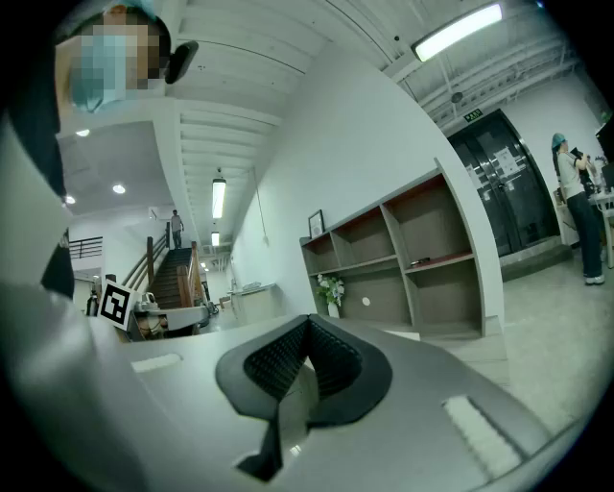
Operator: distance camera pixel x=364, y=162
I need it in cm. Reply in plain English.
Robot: Relative to the camera, pixel x=364, y=162 sits at a depth of 69.1 cm.
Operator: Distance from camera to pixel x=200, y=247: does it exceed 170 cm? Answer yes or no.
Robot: yes
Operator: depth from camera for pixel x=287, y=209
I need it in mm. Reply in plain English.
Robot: In this image, the depth of pixel x=287, y=209 is roughly 1381 mm.
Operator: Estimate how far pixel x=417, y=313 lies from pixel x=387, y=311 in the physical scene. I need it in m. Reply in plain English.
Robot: The straight-line distance between pixel x=387, y=311 and pixel x=417, y=313 is 0.203 m.
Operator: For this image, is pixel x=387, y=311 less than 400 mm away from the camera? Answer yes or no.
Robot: no
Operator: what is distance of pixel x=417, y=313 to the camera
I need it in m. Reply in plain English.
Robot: From where the picture was taken, pixel x=417, y=313 is about 0.469 m away.
